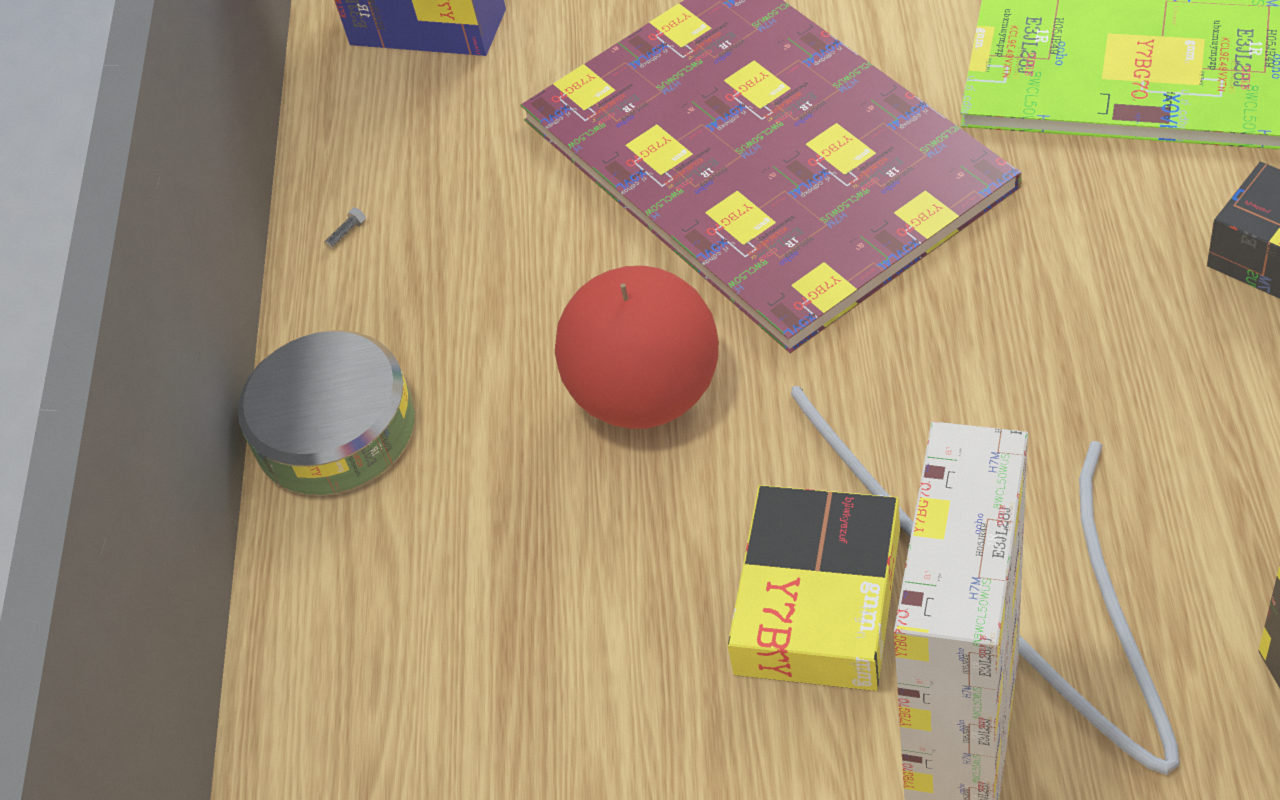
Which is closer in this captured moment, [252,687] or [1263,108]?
[252,687]

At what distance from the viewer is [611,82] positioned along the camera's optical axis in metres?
1.089

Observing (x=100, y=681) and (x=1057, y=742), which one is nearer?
(x=100, y=681)

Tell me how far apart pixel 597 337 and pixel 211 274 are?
206 millimetres

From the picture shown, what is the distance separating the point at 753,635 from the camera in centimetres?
84.2

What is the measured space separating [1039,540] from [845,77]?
31.4cm

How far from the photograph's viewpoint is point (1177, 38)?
1051 mm

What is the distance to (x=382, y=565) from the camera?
3.041 ft

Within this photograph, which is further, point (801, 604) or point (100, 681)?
point (801, 604)

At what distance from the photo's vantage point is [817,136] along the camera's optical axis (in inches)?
41.00

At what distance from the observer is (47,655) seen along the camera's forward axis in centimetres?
70.2

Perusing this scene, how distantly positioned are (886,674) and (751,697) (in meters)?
0.062

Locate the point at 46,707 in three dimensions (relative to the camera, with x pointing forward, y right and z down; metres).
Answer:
(0.696, -0.218, 0.113)

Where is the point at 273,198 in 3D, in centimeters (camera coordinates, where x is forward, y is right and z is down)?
(108.9, -21.0, -11.6)

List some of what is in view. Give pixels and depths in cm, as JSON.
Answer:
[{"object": "book", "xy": [770, 158], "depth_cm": 103.6}, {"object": "box", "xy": [961, 613], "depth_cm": 66.7}]

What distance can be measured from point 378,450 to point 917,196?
1.028 ft

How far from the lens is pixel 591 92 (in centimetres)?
108.7

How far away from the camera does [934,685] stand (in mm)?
692
